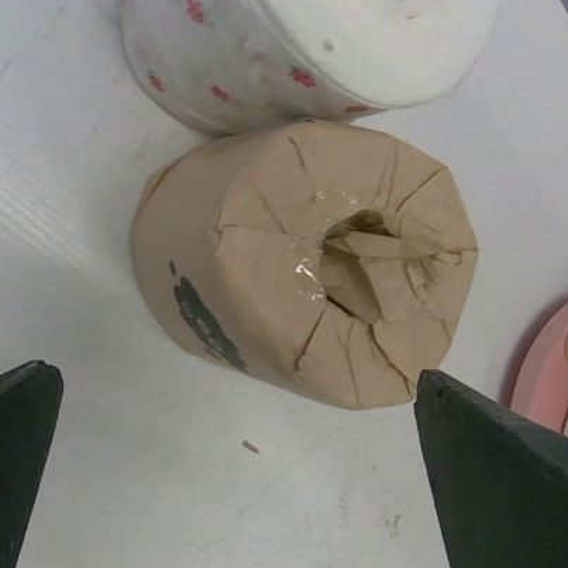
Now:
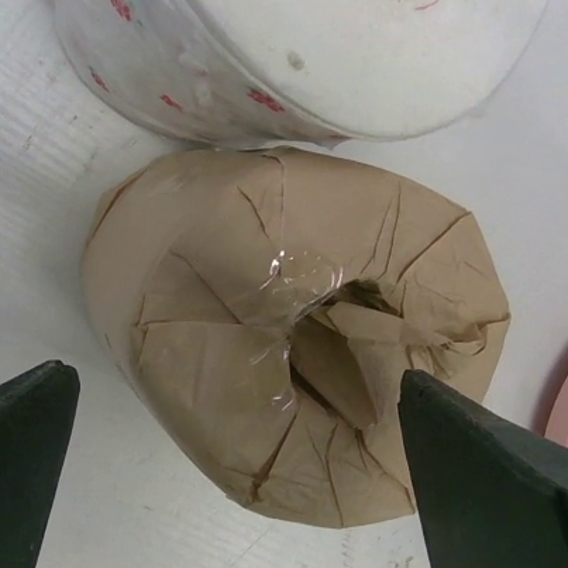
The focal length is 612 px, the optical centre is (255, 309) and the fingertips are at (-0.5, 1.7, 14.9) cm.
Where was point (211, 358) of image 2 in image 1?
[266, 258]
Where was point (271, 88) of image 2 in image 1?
[311, 64]
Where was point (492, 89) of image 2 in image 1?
[458, 79]
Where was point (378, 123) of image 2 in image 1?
[382, 94]
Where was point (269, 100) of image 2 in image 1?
[306, 77]
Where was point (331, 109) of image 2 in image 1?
[351, 81]
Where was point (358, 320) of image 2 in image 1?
[368, 243]
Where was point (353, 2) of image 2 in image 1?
[364, 9]
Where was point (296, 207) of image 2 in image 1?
[326, 152]
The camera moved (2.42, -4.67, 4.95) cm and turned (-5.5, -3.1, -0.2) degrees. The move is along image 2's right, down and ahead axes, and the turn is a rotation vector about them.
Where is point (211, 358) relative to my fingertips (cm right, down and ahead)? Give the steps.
In image 1: (266, 258)
Lens distortion: small
Corrected for the turn = (266, 258) rotated by (5.5, 3.1, 0.2) degrees = (300, 198)
Parallax in y = 198 - 358 = -160 px
Pixels from centre = 198 - 309 = -111 px
Depth = (focal length * move down - pixels from centre * move ahead) / parallax = (612 * (-4.67) - (-111) * 4.95) / (-160) = (-2858.04 - (-549.45)) / (-160) = -2308.59 / (-160) = 14.4 cm
Right of the camera = (x - centre x) * depth / focal length = (211 - 255) * 14.4 / 612 = -1.0 cm
Down from the camera = (y - centre y) * depth / focal length = (358 - 309) * 14.4 / 612 = 1.2 cm
Offset = (right, down, depth) - fingertips = (-1.0, 1.2, 14.4) - (-0.5, 1.7, 14.9) = (-0.5, -0.5, -0.5) cm
Between the fingers? yes
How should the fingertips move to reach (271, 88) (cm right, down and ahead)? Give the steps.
In image 1: (311, 64)
Lens distortion: small
Corrected for the turn = (311, 64) rotated by (5.5, 3.1, 0.2) degrees = (349, -9)
Parallax in y = -9 - 88 = -97 px
Pixels from centre = -9 - 309 = -318 px
Depth = (focal length * move down - pixels from centre * move ahead) / parallax = (612 * (-4.67) - (-318) * 4.95) / (-97) = (-2858.04 - (-1574.1)) / (-97) = -1283.94 / (-97) = 13.2 cm
Right of the camera = (x - centre x) * depth / focal length = (271 - 255) * 13.2 / 612 = 0.3 cm
Down from the camera = (y - centre y) * depth / focal length = (88 - 309) * 13.2 / 612 = -4.8 cm
Offset = (right, down, depth) - fingertips = (0.3, -4.8, 13.2) - (-0.5, 1.7, 14.9) = (0.8, -6.5, -1.7) cm
Between the fingers? no
